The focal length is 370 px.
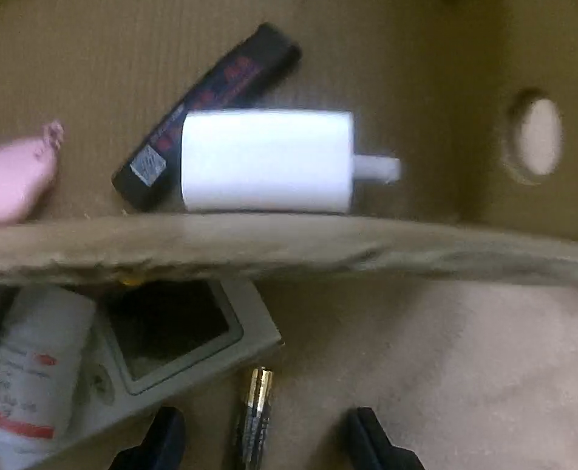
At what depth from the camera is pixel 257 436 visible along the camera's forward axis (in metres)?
0.10

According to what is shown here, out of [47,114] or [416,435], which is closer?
[416,435]

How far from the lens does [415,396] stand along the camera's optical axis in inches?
4.01

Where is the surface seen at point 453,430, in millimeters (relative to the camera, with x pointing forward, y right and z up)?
(98, 54, -58)

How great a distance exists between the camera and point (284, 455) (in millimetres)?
99

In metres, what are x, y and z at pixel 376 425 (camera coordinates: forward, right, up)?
(0.090, 0.025, -0.051)

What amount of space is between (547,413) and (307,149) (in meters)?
0.12

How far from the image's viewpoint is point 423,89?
0.12m

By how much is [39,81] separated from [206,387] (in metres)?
0.15

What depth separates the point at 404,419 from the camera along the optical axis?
0.328 feet

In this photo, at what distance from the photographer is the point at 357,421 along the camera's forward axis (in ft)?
0.31

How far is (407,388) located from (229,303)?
6.0 cm

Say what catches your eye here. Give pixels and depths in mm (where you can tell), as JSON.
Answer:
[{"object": "white charger", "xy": [269, 162], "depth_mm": 82}, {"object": "tan cloth", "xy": [482, 387], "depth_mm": 101}, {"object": "battery", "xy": [251, 430], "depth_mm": 100}, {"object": "black stick", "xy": [209, 102], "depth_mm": 109}, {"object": "white bottle", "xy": [39, 375]}, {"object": "flat grey carton", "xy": [172, 375], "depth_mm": 98}]

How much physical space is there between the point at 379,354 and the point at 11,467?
0.13 m

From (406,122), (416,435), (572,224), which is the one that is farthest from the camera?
(406,122)

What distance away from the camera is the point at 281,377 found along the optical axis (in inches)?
4.16

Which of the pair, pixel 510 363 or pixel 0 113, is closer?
pixel 510 363

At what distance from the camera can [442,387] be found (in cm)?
10.2
